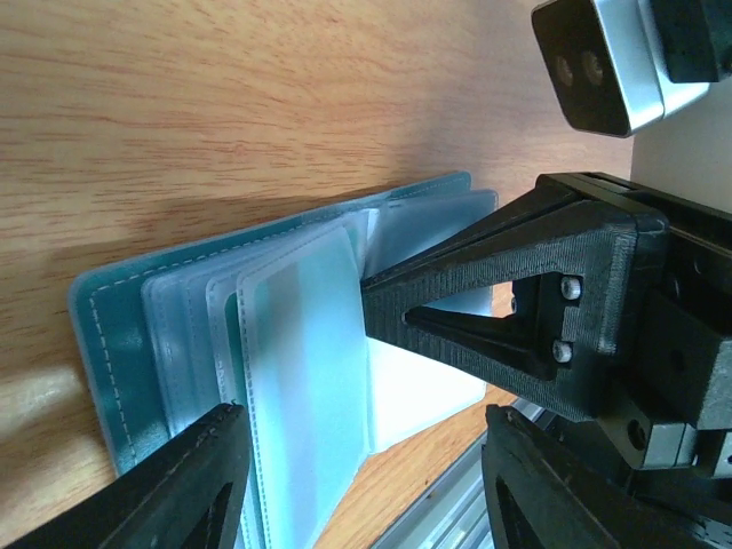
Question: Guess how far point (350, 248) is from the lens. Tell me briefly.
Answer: The depth of point (350, 248) is 132mm.

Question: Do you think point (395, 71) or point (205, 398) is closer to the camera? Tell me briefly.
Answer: For point (395, 71) versus point (205, 398), closer to the camera is point (205, 398).

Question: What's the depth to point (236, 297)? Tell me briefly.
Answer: The z-distance from the camera to point (236, 297) is 95mm.

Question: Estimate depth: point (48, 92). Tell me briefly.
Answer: The distance between the lens and point (48, 92) is 75mm.

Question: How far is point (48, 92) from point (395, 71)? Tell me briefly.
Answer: The vector from point (48, 92) to point (395, 71) has a length of 100mm.

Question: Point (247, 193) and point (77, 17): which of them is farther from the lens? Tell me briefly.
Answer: When point (247, 193) and point (77, 17) are compared by camera distance, the farther is point (247, 193).

